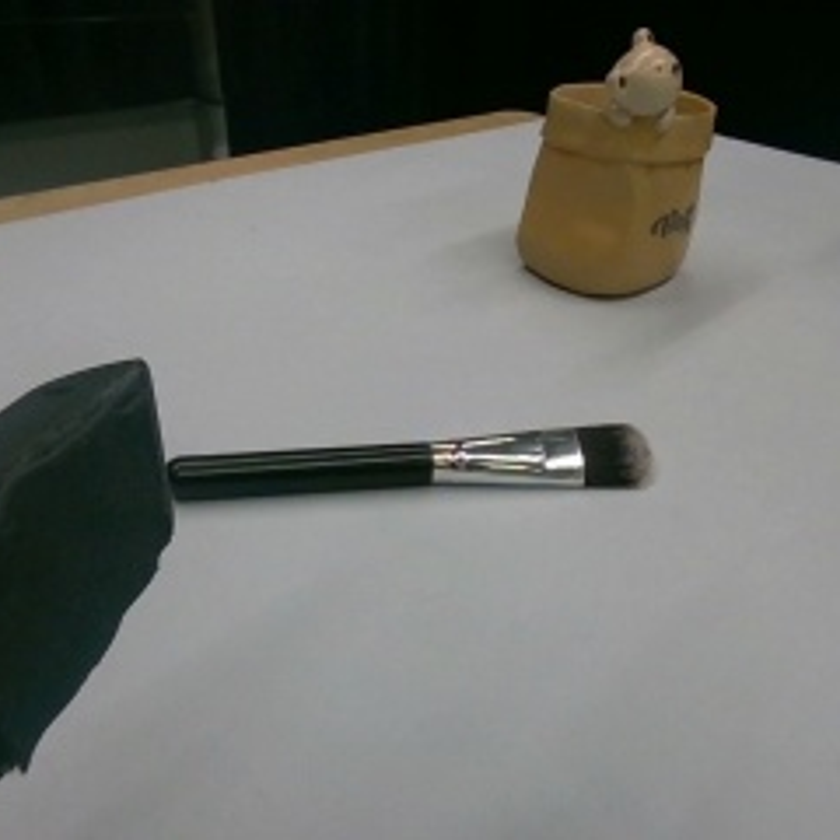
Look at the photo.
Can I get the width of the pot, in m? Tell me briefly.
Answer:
Roughly 0.075 m.
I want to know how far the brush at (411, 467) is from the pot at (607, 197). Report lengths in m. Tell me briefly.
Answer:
The distance is about 0.166 m.
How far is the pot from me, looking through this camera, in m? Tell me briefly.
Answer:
Looks like 0.321 m.
